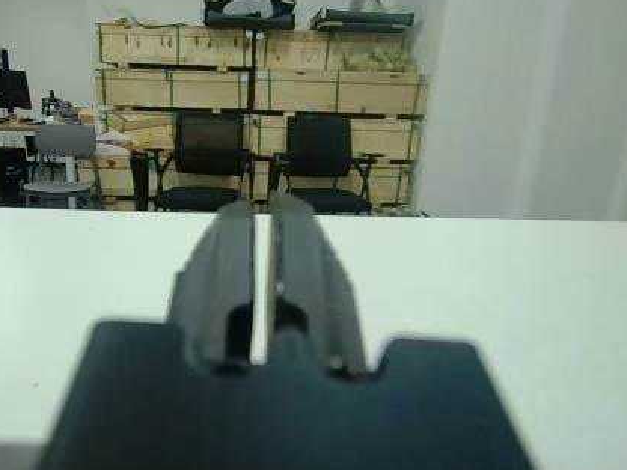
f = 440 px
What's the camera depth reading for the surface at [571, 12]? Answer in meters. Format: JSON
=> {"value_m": 2.51}
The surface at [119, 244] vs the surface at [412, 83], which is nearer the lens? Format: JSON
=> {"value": "surface at [119, 244]"}
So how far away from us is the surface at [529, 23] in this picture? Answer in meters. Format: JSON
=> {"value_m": 2.55}
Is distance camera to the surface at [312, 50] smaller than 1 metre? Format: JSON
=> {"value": false}
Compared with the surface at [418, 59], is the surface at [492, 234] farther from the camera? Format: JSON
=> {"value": false}
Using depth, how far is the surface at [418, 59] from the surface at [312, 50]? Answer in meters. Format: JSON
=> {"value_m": 0.66}
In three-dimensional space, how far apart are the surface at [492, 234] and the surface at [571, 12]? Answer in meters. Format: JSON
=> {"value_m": 2.45}
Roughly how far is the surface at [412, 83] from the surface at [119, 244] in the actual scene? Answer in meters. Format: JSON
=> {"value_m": 2.67}
